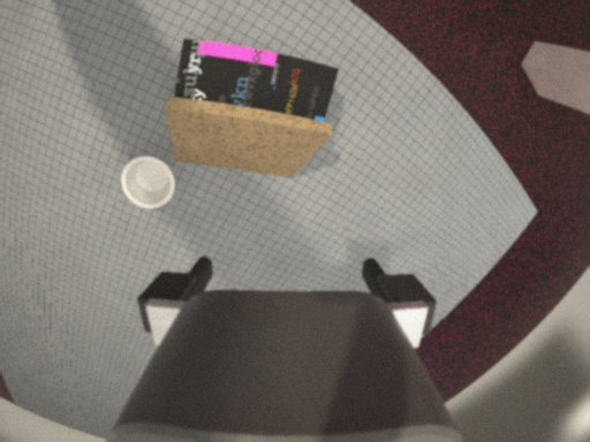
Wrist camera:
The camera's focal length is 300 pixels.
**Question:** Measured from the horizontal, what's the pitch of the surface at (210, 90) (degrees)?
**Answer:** Around 0 degrees.

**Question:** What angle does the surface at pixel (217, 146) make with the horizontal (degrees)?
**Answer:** Around 48 degrees.

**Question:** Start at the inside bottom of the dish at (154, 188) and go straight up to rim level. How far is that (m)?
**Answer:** Around 0.02 m.

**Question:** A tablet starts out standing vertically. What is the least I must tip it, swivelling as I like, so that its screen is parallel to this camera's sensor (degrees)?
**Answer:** Around 57 degrees.

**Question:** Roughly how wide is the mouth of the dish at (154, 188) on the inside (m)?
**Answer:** Around 0.05 m.

